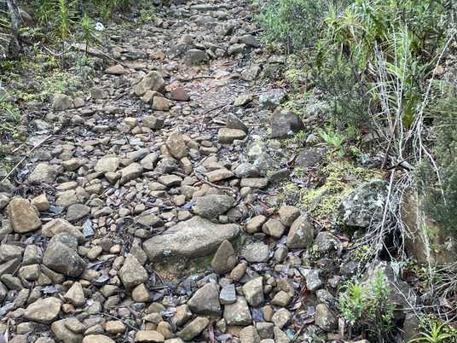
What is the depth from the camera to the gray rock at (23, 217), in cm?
282.4
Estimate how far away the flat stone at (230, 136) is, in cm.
370.9
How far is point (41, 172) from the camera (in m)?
3.33
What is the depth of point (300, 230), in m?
2.56
